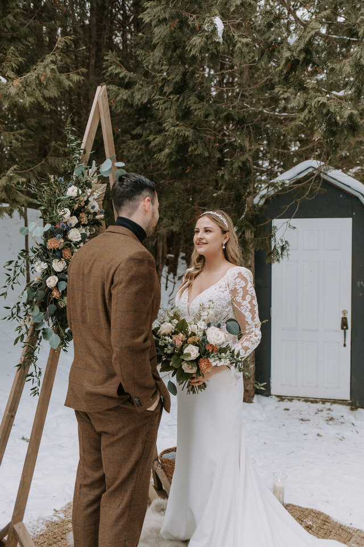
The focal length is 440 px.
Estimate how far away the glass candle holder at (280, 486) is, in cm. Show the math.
Endpoints: (284, 473), (281, 503)
Physical size ≈ 21.8 cm
Size in pixels = sqrt((284 - 281)^2 + (503 - 473)^2) = 30 px
Depth = focal length * physical size / size in pixels = 440 * 21.8 / 30 = 319.7 cm
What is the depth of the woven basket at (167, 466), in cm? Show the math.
Endpoints: (174, 447), (171, 482)
Physical size ≈ 27.6 cm
Size in pixels = sqrt((174 - 171)^2 + (482 - 447)^2) = 35 px
Depth = focal length * physical size / size in pixels = 440 * 27.6 / 35 = 347.0 cm
